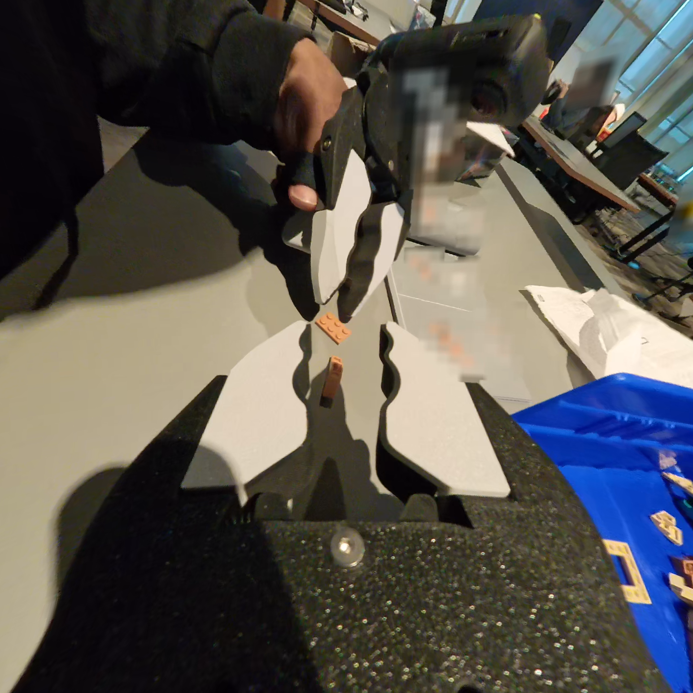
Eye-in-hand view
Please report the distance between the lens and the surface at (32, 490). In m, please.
0.113 metres.
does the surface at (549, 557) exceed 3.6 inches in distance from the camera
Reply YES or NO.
NO.
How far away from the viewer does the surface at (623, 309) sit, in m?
0.331 metres.
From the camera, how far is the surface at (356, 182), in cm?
18.2 centimetres.
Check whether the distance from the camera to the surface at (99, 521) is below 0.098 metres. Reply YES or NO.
YES.
